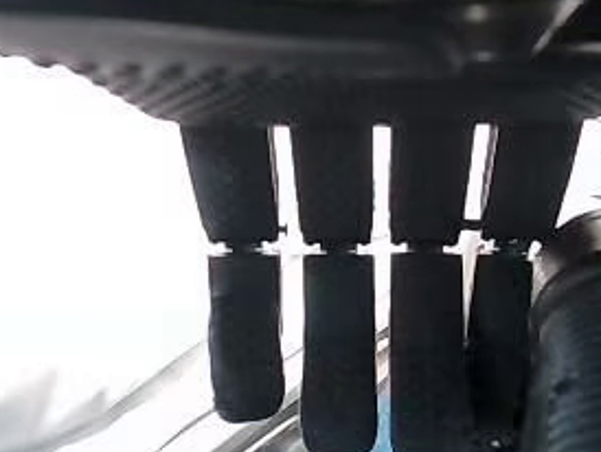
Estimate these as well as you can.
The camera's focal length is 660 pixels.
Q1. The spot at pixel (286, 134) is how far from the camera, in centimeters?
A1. Roughly 11.5 cm from the viewpoint.

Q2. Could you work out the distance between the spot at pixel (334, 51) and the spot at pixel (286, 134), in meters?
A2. approx 0.050 m

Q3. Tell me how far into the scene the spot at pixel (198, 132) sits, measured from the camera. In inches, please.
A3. Somewhere near 4.0 in.

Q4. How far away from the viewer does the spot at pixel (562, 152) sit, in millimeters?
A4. The camera is 89 mm from the spot at pixel (562, 152).

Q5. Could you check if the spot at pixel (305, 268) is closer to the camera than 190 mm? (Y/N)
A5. Y

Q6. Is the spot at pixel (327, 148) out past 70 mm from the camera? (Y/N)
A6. Y

